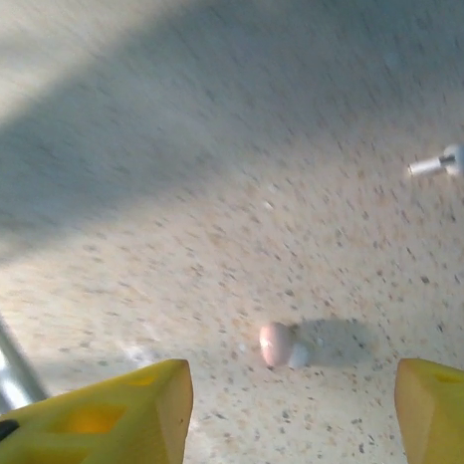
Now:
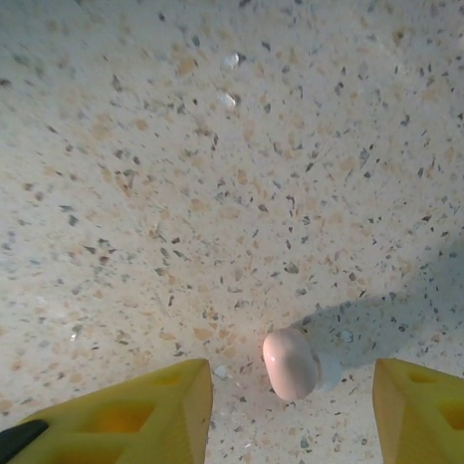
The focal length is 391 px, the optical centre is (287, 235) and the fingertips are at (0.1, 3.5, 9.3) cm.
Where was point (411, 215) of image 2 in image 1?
[368, 270]
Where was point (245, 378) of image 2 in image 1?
[254, 355]
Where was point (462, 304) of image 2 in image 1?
[410, 337]
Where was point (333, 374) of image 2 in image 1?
[309, 367]
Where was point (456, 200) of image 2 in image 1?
[402, 263]
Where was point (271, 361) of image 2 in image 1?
[271, 348]
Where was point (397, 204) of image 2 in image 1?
[359, 262]
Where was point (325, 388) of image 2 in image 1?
[303, 376]
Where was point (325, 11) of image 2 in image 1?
[320, 165]
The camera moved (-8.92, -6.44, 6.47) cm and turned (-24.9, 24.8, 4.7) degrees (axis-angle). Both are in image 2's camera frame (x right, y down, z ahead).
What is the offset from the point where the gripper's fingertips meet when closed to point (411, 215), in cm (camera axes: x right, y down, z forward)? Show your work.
Match in image 1: (368, 270)
Lens distortion: small
Corrected for the turn = (368, 270) rotated by (24.9, -24.8, -4.7) degrees = (188, 91)
Disparity in x = 188 - 411 = -223 px
Pixels from centre = 188 - 287 = -99 px
Depth = (focal length * move right - pixels from centre * move ahead) / disparity = (391 * (-8.92) - (-99) * 6.47) / (-223) = (-3487.72 - (-640.53)) / (-223) = -2847.19 / (-223) = 12.8 cm
Right of the camera = (x - centre x) * depth / focal length = (411 - 287) * 12.8 / 391 = 4.1 cm
Down from the camera = (y - centre y) * depth / focal length = (215 - 235) * 12.8 / 391 = -0.7 cm
Offset = (right, down, depth) - fingertips = (4.1, -0.7, 12.8) - (0.1, 3.5, 9.3) = (4.0, -4.2, 3.5) cm
Between the fingers? no
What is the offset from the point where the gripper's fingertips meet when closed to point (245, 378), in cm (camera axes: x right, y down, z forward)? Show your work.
Match in image 1: (254, 355)
Lens distortion: small
Corrected for the turn = (254, 355) rotated by (24.9, -24.8, -4.7) degrees = (72, 193)
Disparity in y = 193 - 378 = -185 px
Pixels from centre = 193 - 235 = -42 px
Depth = (focal length * move down - pixels from centre * move ahead) / disparity = (391 * (-6.44) - (-42) * 6.47) / (-185) = (-2518.04 - (-271.74)) / (-185) = -2246.3 / (-185) = 12.1 cm
Right of the camera = (x - centre x) * depth / focal length = (245 - 287) * 12.1 / 391 = -1.3 cm
Down from the camera = (y - centre y) * depth / focal length = (378 - 235) * 12.1 / 391 = 4.4 cm
Offset = (right, down, depth) - fingertips = (-1.3, 4.4, 12.1) - (0.1, 3.5, 9.3) = (-1.4, 0.9, 2.8) cm
Between the fingers? no
